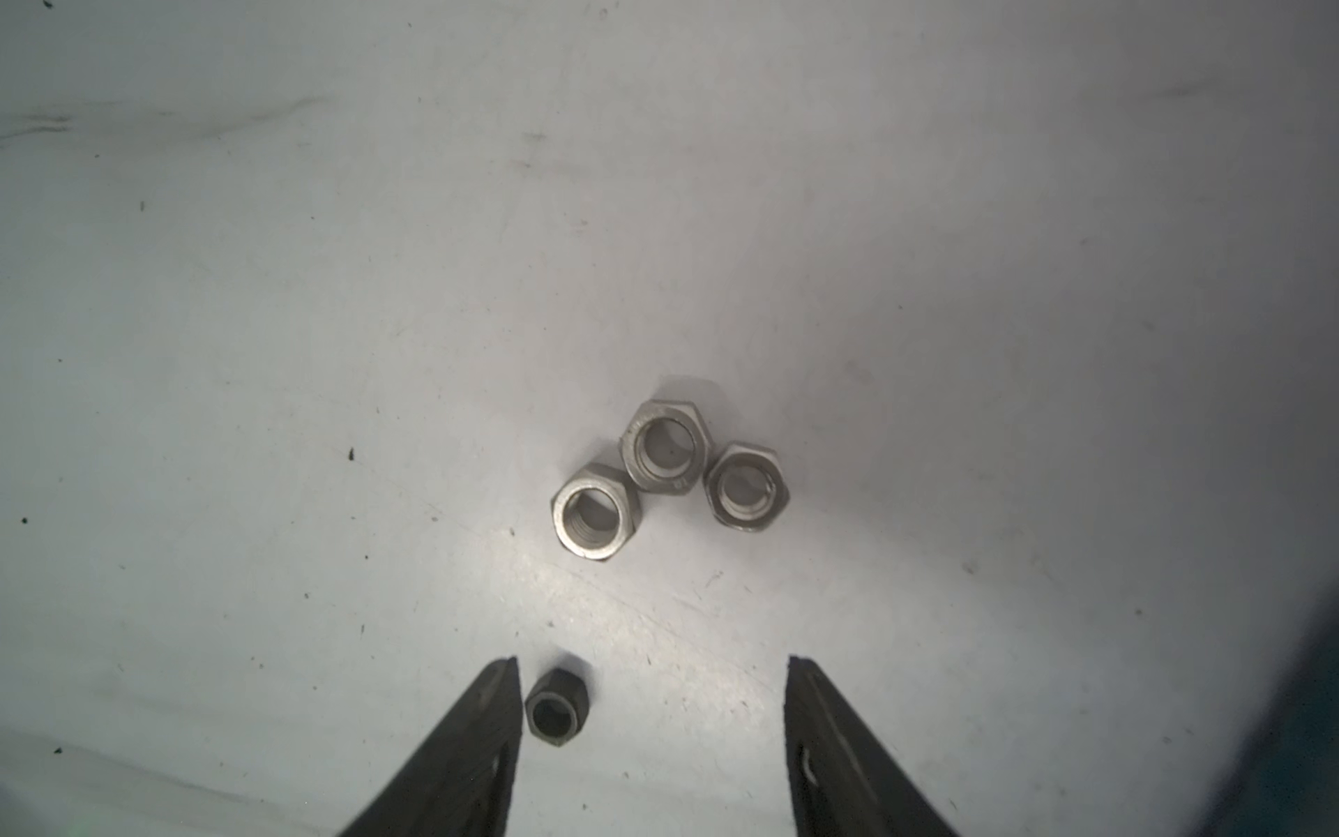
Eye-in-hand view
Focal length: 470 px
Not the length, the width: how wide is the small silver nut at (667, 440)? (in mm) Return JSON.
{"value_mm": 25}
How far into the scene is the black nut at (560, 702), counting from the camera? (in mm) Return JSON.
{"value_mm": 148}
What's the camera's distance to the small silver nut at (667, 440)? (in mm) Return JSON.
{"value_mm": 138}
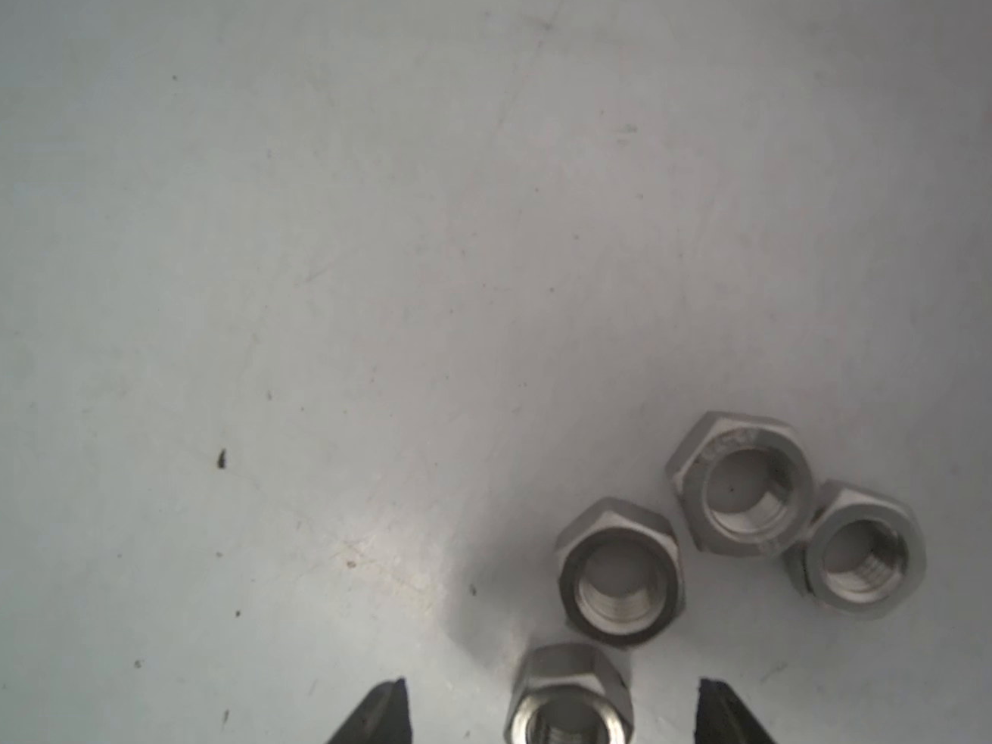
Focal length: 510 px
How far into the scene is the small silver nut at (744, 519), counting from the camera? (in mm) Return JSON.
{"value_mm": 101}
